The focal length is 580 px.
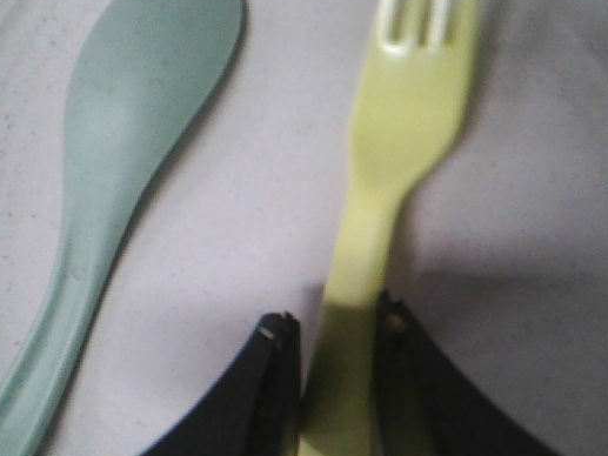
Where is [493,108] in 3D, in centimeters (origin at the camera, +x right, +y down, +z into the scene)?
(4.2, -2.7, 12.7)

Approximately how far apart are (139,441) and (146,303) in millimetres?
35

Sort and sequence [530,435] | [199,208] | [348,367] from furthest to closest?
[199,208], [348,367], [530,435]

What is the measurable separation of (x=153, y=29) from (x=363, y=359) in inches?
3.42

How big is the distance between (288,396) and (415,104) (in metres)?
0.06

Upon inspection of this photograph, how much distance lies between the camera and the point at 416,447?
0.08 m

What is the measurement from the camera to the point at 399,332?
0.332 ft

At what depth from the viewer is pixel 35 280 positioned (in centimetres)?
15.9

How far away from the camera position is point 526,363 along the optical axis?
126 millimetres

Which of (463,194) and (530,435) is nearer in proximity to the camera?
(530,435)

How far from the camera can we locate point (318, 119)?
13.7cm

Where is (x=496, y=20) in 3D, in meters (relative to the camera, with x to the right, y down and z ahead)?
(0.043, -0.046, 0.126)

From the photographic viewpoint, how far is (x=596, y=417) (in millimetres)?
122

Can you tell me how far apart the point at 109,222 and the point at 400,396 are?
8.5 centimetres

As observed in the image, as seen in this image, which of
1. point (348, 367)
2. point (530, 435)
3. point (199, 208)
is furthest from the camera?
point (199, 208)

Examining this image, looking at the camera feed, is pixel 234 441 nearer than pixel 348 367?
Yes

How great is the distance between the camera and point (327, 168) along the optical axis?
13.7cm

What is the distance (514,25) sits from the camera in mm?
125

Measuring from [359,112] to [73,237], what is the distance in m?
0.08

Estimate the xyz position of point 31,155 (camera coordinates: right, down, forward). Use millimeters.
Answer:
(-73, -20, 158)

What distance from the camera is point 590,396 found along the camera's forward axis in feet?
0.40

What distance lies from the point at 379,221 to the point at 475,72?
41 mm
